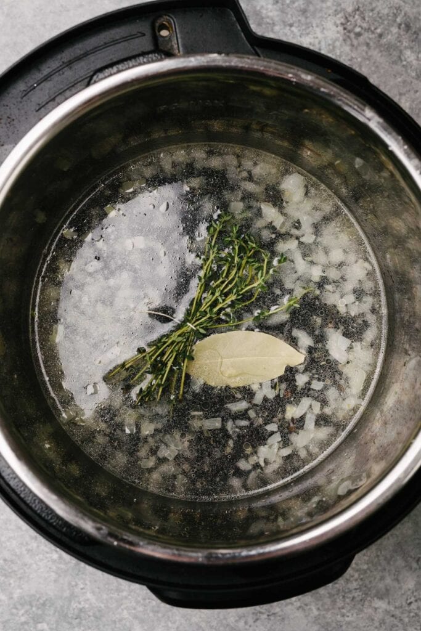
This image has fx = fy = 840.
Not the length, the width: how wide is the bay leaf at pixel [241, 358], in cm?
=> 3 centimetres
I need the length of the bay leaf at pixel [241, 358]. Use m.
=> 0.07 metres
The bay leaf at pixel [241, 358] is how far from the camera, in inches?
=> 20 inches
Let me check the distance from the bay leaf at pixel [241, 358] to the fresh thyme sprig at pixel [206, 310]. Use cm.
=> 4 centimetres
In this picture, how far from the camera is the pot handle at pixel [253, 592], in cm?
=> 46 centimetres
